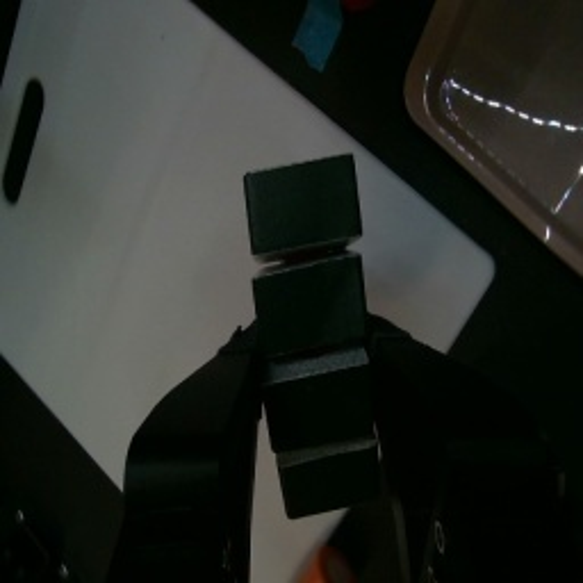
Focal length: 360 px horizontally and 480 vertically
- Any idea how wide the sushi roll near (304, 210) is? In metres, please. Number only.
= 0.033
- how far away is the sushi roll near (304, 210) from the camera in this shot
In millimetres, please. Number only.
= 106
